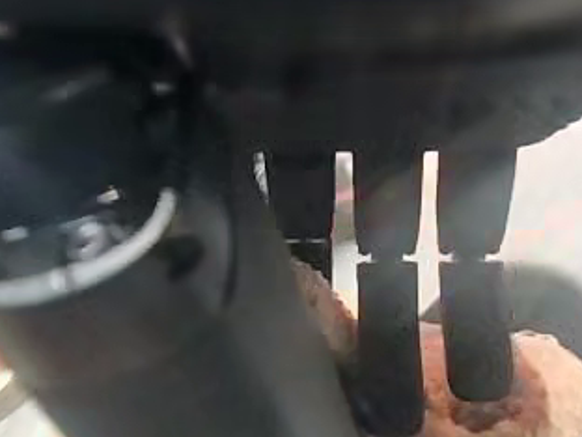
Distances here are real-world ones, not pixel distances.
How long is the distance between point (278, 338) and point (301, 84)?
0.028m

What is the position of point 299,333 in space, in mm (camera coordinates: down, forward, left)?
(15, 70, -1)

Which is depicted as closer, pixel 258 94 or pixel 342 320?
pixel 258 94

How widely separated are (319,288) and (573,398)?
55 mm

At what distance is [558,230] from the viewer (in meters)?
0.207

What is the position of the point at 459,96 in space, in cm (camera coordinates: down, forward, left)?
(-1.3, 6.0, -1.8)

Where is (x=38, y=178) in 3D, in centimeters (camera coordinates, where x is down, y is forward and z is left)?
(-0.3, 5.5, 2.3)

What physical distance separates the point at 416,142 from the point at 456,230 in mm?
40

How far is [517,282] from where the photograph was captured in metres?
0.199

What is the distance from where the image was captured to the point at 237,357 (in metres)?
0.060

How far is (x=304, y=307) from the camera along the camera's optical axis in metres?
0.073

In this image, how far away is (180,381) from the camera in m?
0.059

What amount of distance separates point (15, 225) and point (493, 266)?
83 millimetres

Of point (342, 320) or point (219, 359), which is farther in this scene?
point (342, 320)

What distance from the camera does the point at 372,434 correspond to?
97mm

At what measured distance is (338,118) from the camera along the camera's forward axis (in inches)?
2.55

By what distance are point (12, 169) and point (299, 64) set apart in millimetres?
28

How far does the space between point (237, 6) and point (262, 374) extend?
0.037 metres

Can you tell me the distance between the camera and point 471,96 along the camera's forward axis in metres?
0.060

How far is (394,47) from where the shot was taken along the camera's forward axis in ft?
0.176
